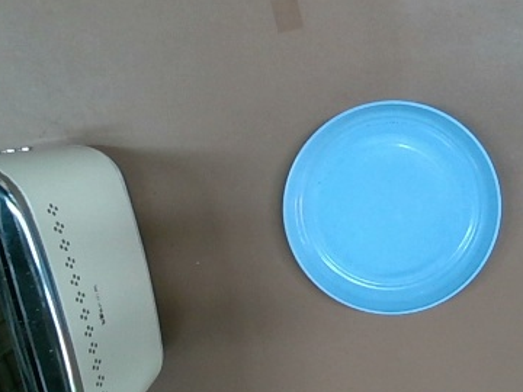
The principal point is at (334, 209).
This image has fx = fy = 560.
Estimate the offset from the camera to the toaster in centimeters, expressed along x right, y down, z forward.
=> [-20.4, 2.2, 36.4]
